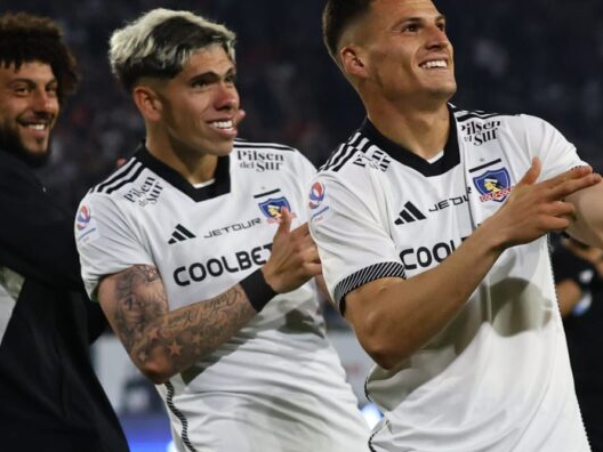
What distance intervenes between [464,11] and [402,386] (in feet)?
138

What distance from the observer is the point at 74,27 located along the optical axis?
4787 cm

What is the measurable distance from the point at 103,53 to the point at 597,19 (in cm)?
837

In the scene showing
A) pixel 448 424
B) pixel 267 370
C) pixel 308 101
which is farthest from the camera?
pixel 308 101

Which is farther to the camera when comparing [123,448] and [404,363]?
[123,448]

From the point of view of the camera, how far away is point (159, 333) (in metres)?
8.19

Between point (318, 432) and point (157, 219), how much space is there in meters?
0.80

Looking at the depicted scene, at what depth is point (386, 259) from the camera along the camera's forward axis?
280 inches

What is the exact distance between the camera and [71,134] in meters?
44.2

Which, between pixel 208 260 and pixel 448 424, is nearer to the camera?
pixel 448 424

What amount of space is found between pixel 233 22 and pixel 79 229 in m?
41.6

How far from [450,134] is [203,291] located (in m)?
1.20

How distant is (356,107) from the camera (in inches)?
1861

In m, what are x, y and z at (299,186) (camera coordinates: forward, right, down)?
(9.18, -0.01, -0.12)

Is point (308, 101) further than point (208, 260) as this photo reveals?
Yes

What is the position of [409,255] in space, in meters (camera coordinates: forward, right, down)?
(7.33, 0.27, 0.07)

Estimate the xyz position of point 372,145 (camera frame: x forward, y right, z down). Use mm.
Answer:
(7668, 188, -212)

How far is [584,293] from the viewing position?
1750cm

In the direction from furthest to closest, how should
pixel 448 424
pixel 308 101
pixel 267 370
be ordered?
pixel 308 101
pixel 267 370
pixel 448 424

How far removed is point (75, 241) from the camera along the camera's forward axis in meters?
8.54

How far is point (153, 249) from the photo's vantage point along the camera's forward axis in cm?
864

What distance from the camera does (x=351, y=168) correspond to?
7.49 meters

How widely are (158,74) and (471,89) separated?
3804 cm
